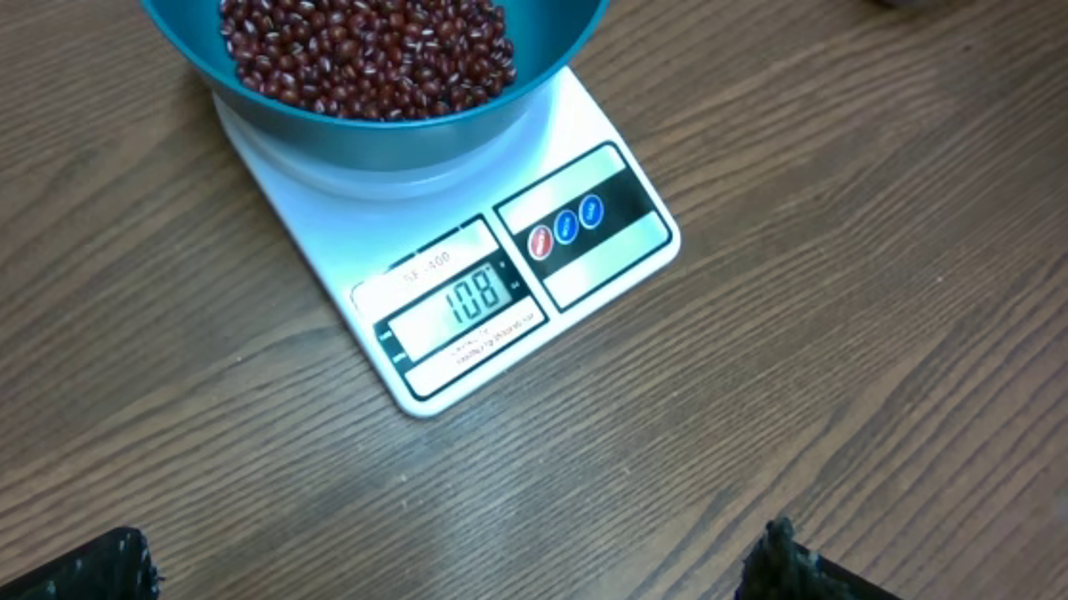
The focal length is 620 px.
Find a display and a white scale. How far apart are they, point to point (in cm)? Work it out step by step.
Display: pixel (470, 297), depth ≈ 26.6 cm
White scale: pixel (470, 251), depth ≈ 26.8 cm
Difference in the image plane ≈ 2.0 cm
Depth difference = 26.8 - 26.6 = 0.2 cm
Straight-line distance = sqrt(difference in the image plane^2 + depth difference^2) = sqrt(2.0^2 + 0.2^2) = 2.0 cm
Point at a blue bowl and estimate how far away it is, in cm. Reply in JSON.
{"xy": [362, 136], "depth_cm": 19.6}
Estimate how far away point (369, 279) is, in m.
0.260
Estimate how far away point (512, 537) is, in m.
0.263
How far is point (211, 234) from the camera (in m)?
0.279
